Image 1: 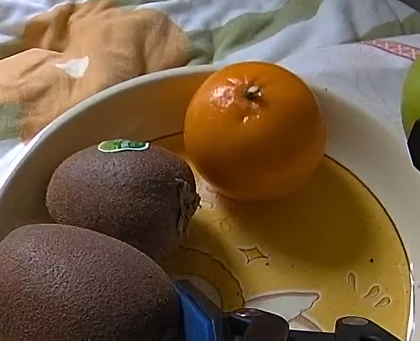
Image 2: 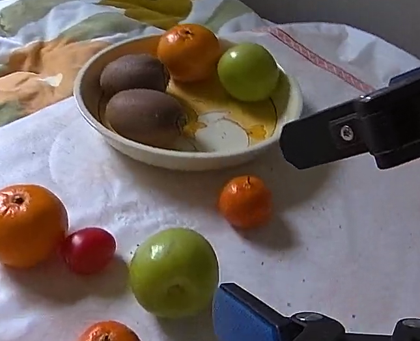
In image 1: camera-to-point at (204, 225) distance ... 20.7 cm
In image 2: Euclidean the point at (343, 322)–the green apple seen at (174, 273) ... 11.8 cm
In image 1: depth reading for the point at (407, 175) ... 20.1 cm
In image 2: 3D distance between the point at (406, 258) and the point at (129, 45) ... 31.7 cm
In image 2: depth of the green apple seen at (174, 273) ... 25.9 cm
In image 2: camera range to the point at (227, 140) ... 40.2 cm
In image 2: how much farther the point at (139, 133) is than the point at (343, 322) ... 7.7 cm
